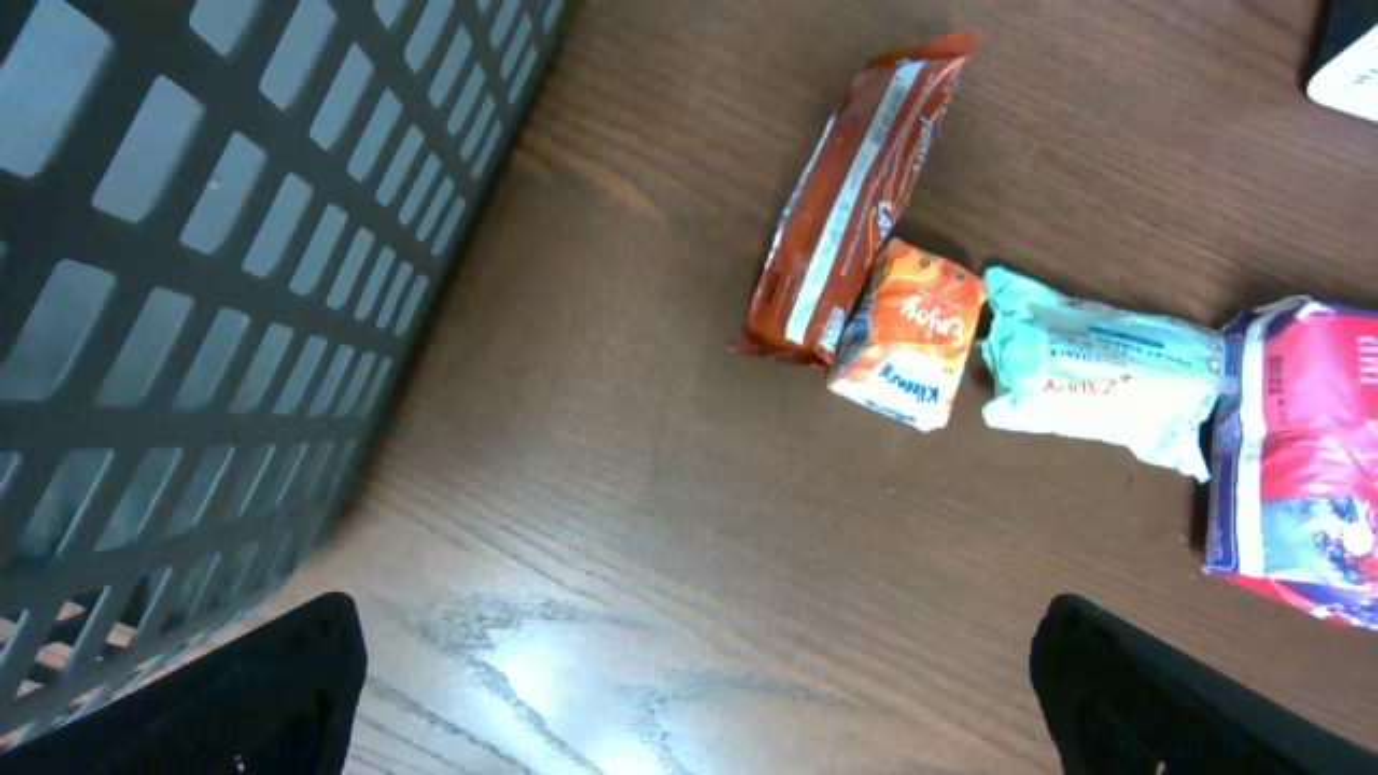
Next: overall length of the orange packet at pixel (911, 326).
7.3 cm
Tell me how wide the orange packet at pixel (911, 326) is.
5.2 cm
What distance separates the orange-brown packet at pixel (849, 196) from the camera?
31.2 cm
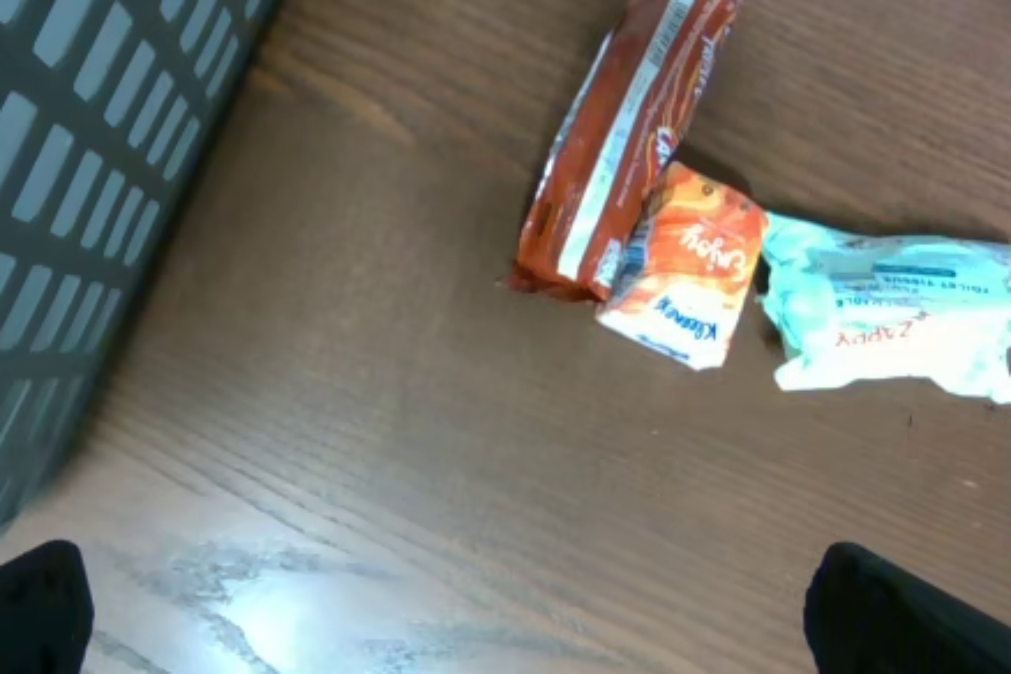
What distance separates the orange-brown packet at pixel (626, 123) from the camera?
31.3 cm
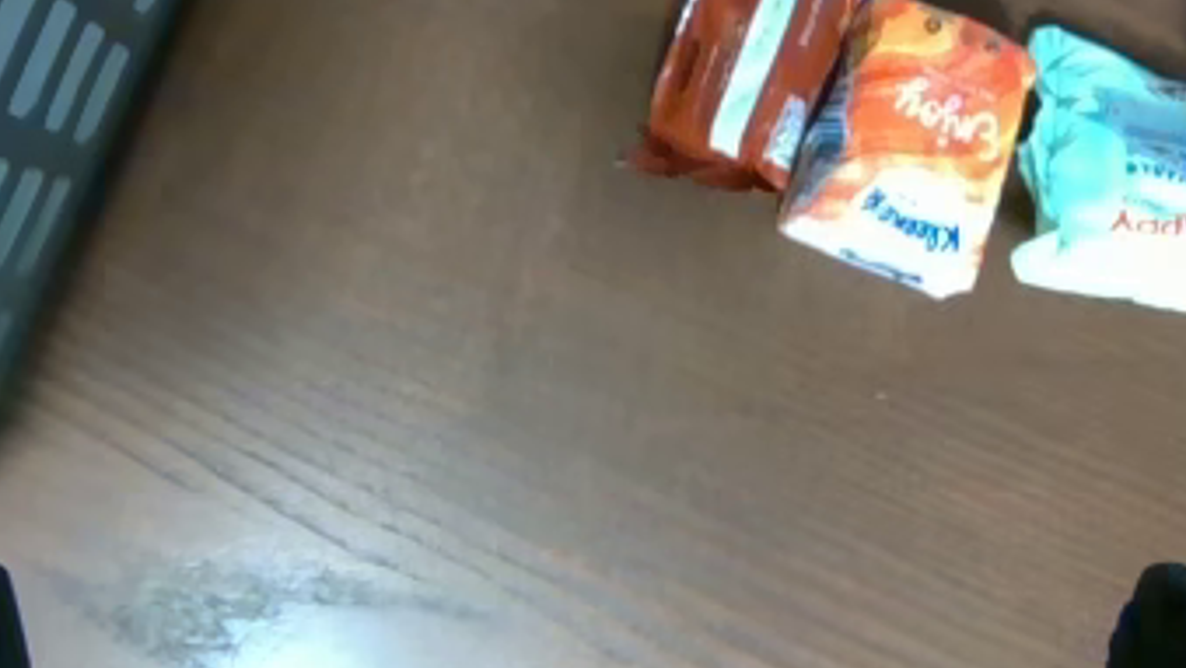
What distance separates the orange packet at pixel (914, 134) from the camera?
30.5 cm
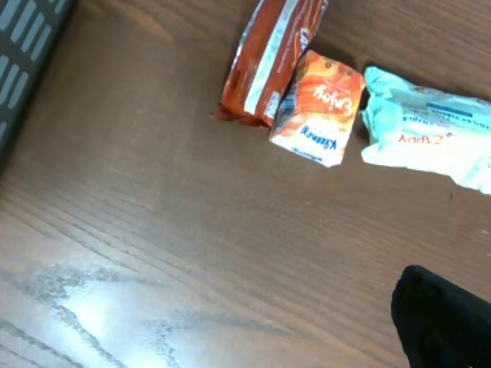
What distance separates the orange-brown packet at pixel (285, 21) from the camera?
31.2 cm
